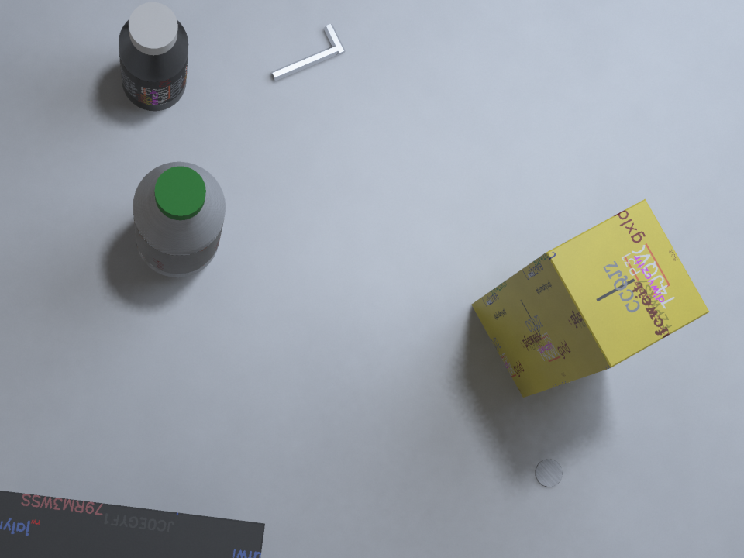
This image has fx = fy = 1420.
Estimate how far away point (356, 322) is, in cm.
97.7
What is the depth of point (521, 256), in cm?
100.2
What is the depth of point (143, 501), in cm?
93.6
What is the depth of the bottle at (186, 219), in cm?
86.2
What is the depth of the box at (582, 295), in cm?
80.2
